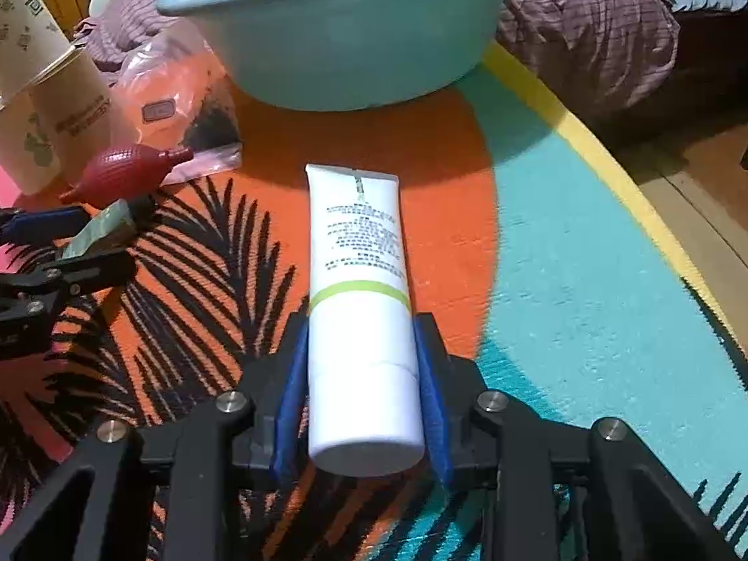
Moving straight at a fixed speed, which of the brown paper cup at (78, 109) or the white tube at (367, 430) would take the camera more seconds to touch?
the brown paper cup

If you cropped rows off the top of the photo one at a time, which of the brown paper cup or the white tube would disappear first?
the brown paper cup

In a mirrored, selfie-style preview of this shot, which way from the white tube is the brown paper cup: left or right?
right

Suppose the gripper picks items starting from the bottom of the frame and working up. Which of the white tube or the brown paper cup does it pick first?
the white tube

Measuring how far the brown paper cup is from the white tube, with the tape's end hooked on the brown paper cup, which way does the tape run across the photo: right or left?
right

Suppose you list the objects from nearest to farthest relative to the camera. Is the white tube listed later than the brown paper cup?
no

